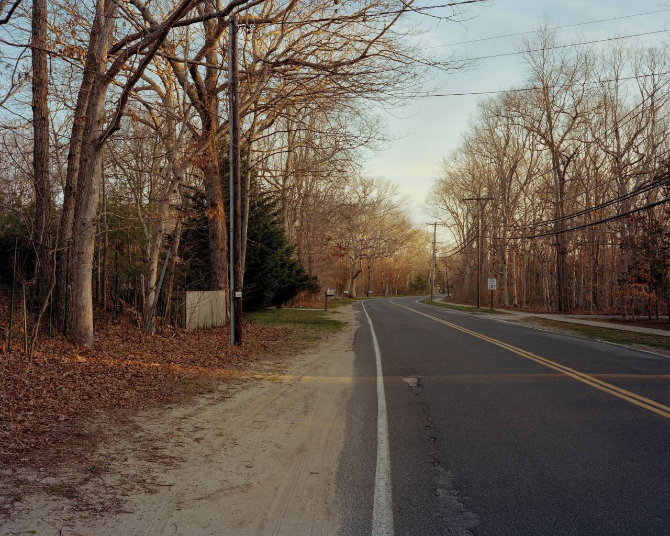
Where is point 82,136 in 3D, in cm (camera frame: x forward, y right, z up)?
(1119, -547, 285)

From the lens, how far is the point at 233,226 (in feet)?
43.4

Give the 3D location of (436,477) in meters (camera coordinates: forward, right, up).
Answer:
(4.81, 0.95, -1.96)

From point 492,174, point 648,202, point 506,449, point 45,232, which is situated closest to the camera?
point 506,449

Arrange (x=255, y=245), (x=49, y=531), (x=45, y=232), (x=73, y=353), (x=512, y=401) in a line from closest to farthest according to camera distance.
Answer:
(x=49, y=531)
(x=512, y=401)
(x=73, y=353)
(x=45, y=232)
(x=255, y=245)

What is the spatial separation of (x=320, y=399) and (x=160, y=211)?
7.06m

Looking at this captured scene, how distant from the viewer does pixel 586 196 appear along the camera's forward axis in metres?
41.2

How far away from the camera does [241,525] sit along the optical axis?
12.5ft

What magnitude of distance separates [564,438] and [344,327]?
1670cm

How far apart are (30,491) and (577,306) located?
48.0 meters

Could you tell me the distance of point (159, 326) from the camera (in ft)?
47.7

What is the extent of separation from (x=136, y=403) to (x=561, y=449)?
18.0 ft

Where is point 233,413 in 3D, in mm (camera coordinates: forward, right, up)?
(7121, -1400, -2008)

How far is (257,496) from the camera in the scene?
4.36 metres

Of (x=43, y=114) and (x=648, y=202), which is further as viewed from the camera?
(x=648, y=202)

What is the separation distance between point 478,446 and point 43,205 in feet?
32.4

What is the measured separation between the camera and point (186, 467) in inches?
195

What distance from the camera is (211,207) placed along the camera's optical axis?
1703 centimetres

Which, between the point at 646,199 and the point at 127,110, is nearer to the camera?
the point at 127,110

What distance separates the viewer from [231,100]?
13.0m

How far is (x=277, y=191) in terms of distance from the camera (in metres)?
20.2

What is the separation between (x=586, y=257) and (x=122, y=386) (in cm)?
5130

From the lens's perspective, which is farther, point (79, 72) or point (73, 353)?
point (79, 72)
